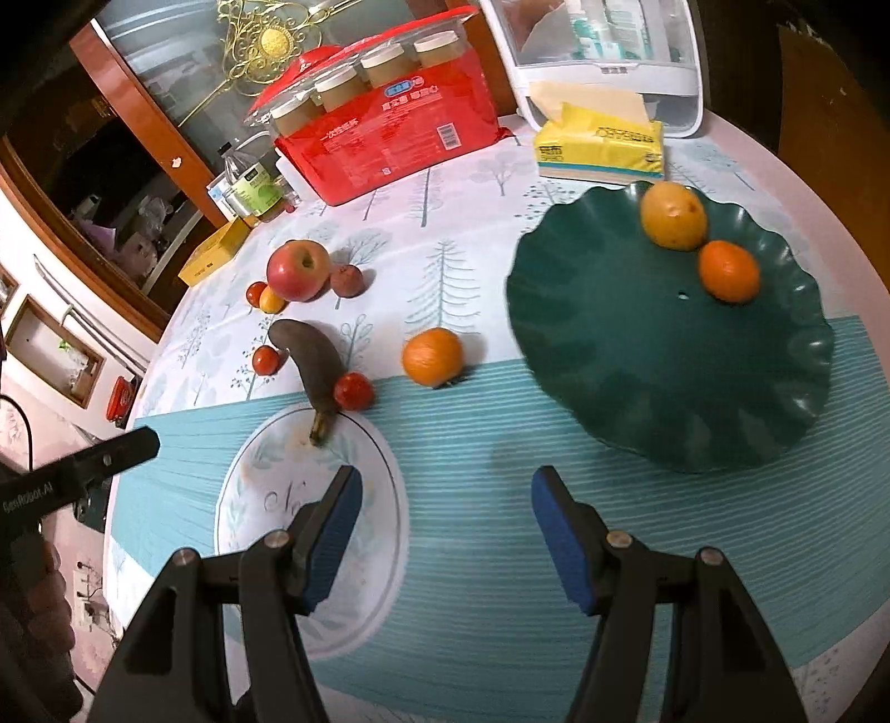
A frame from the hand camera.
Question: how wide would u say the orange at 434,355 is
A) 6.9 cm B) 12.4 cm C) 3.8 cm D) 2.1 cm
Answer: C

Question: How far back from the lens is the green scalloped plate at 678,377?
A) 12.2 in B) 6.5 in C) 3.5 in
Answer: B

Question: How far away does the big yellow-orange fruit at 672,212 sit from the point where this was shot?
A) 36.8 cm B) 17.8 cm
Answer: B

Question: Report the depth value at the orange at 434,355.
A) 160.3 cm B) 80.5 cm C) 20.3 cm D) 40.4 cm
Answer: C

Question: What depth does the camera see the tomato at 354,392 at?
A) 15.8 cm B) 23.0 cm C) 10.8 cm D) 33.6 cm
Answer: B

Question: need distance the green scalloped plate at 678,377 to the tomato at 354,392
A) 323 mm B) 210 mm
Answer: B

